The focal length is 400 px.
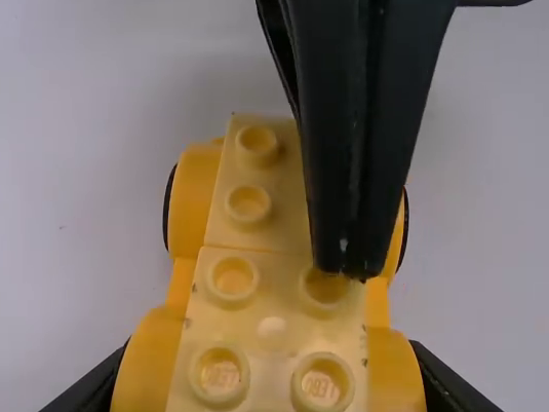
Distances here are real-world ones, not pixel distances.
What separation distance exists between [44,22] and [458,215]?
19.1 cm

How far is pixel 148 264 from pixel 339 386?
7.3 cm

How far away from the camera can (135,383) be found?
2.55 inches

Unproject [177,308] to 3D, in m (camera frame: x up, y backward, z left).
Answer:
(-0.021, -0.081, 0.020)

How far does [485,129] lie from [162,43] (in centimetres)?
13.7

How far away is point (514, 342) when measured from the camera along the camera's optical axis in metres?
0.108

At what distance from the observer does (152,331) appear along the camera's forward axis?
7.2 cm

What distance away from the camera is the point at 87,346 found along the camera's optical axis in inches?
4.02

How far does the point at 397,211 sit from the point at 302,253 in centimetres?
2.0

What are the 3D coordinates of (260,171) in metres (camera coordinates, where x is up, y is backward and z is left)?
(0.007, -0.084, 0.003)

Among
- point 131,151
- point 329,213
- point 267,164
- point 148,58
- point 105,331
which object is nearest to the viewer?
point 329,213

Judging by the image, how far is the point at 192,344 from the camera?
64 mm

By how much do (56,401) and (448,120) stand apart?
152mm

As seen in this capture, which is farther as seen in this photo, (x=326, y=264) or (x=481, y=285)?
(x=481, y=285)

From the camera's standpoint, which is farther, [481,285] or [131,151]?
[131,151]

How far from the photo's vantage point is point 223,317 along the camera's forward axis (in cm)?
6.7

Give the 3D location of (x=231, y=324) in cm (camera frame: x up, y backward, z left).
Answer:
(-2.0, -6.6, 0.7)

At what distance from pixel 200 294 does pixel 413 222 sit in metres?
0.083

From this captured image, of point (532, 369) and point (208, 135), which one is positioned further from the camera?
point (208, 135)

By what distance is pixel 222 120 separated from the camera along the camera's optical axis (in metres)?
0.150

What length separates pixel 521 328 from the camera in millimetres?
111

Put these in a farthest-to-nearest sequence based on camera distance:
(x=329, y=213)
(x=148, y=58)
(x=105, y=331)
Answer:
(x=148, y=58) > (x=105, y=331) > (x=329, y=213)

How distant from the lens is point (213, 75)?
164 millimetres
